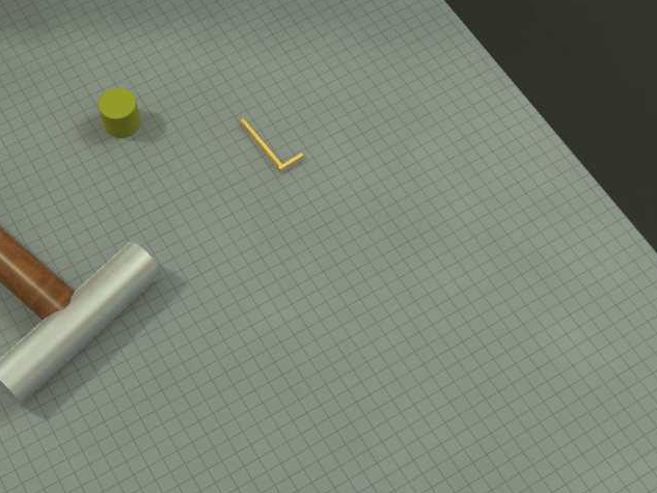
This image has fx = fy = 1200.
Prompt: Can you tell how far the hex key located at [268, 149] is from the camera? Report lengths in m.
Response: 0.763 metres

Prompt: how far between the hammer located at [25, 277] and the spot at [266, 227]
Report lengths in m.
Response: 0.147 metres

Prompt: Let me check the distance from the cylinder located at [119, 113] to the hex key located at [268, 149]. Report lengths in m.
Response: 0.096 metres

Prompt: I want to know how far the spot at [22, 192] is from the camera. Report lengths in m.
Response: 0.753 metres

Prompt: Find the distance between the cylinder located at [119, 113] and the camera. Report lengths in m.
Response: 0.755 metres

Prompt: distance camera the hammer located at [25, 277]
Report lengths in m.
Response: 0.695 metres

